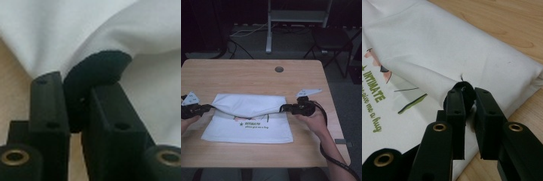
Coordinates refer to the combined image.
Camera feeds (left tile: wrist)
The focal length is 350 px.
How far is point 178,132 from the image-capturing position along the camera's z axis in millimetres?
142

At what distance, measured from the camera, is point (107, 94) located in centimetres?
9.4

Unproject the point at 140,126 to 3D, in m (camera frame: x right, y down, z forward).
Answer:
(0.011, 0.008, 0.079)

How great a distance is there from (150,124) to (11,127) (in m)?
0.07

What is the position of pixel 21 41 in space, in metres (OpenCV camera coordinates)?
(-0.028, -0.020, 0.138)

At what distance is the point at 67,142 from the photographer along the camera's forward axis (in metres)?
0.08

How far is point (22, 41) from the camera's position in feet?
0.45

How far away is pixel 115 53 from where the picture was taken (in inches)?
4.20

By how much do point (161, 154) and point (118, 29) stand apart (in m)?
0.06

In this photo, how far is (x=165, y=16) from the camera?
0.12 metres

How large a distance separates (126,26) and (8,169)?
0.230 ft

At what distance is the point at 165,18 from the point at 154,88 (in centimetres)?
3.5

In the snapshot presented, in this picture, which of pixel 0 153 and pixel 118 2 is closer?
pixel 0 153

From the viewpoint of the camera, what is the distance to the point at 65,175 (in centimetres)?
7.7

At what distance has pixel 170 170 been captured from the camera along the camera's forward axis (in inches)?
2.74

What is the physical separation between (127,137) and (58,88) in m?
0.03

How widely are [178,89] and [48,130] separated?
9.0cm

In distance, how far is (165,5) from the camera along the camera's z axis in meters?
0.13

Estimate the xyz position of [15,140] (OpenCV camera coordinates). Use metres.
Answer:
(-0.017, 0.011, 0.078)
